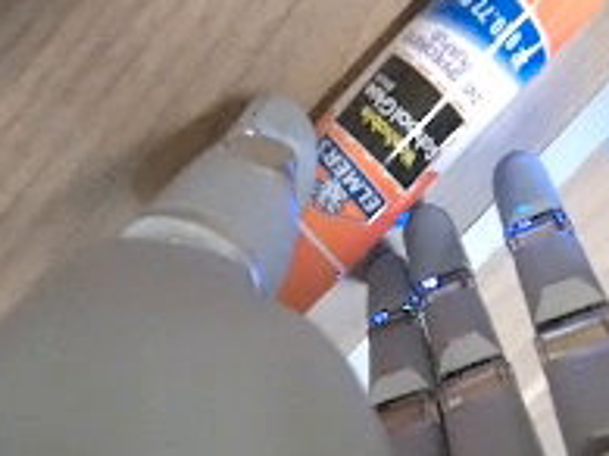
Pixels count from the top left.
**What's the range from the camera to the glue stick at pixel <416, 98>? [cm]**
Somewhere near 14.8 cm.

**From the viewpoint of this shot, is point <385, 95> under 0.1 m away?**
No

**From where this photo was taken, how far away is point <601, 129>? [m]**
Close to 0.216 m.

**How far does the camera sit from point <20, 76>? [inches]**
The camera is 5.1 in from point <20, 76>.

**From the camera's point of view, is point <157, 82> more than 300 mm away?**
No

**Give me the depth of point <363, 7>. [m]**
The depth is 0.156 m.

